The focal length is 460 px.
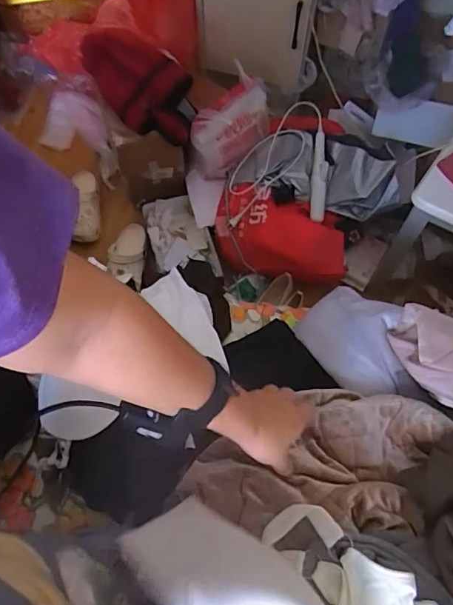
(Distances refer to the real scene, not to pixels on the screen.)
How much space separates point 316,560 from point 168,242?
3.114 feet

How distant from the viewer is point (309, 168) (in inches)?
46.24

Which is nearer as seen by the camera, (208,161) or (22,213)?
(22,213)

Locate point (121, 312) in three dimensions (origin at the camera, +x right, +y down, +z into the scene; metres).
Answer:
(-0.073, 0.007, 0.320)

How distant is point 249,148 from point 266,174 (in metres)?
0.126

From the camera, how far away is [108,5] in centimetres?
140.3

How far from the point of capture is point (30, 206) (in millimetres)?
235

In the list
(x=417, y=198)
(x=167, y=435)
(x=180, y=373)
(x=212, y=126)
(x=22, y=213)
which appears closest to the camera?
(x=22, y=213)

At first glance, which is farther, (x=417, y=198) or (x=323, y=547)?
(x=417, y=198)

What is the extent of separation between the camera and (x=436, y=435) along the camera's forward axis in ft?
1.853

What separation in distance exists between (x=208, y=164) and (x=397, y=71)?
66.7 cm

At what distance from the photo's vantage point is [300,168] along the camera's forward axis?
3.855 feet

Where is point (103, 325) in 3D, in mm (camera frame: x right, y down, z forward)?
(-84, 16, 313)

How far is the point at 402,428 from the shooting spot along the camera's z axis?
1.899 feet

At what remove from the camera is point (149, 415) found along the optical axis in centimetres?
43.4

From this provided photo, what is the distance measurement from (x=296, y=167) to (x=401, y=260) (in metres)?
0.356

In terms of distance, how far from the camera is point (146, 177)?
48.86 inches

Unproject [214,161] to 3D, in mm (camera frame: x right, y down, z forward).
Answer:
(-33, -383, 1240)

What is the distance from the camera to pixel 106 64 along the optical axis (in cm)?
109.3

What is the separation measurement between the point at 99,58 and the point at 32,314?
3.466 ft

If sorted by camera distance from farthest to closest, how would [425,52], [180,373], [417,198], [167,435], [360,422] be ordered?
[425,52] → [417,198] → [360,422] → [167,435] → [180,373]

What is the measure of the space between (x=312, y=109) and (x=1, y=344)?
1186 mm

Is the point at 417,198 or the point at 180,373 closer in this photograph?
the point at 180,373
